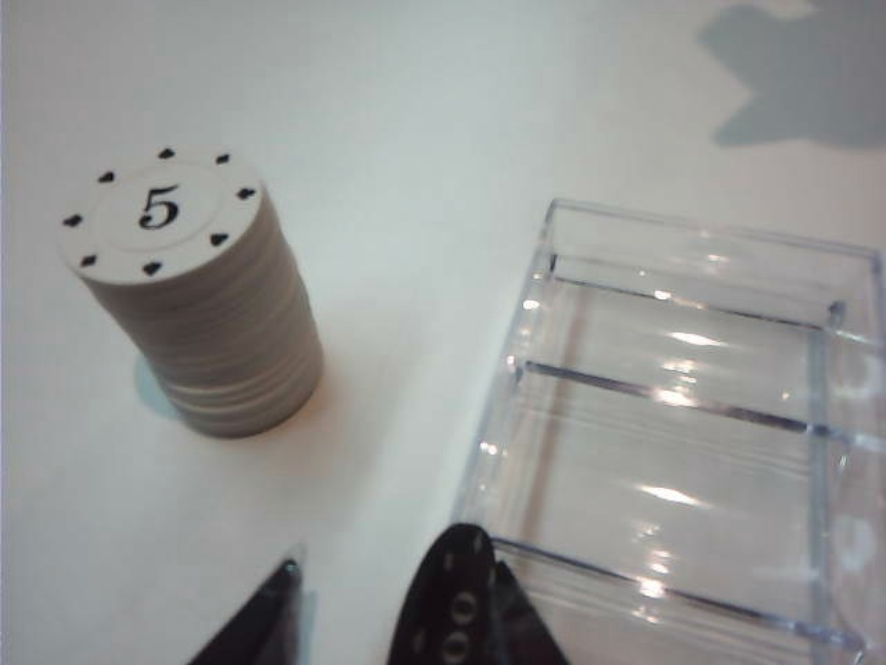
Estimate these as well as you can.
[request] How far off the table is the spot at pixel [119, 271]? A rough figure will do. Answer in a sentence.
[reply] It's 55 mm up.
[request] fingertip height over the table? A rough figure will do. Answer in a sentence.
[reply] I'd estimate 37 mm.
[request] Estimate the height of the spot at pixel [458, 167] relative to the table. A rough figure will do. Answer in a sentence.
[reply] It's 0 mm up.
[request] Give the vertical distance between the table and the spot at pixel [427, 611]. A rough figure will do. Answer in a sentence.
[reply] It's 35 mm up.
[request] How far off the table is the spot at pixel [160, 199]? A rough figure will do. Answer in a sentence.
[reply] Its height is 54 mm.
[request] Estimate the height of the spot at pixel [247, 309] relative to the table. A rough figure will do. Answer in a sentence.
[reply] It's 39 mm up.
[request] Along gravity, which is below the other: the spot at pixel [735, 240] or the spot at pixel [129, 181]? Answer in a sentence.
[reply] It's the spot at pixel [735, 240].
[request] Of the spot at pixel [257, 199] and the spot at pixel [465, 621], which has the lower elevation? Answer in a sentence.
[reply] The spot at pixel [465, 621] is lower.
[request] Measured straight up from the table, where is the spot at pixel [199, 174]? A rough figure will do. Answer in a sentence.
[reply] Its height is 55 mm.
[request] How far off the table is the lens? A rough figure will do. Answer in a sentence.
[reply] It's 136 mm up.
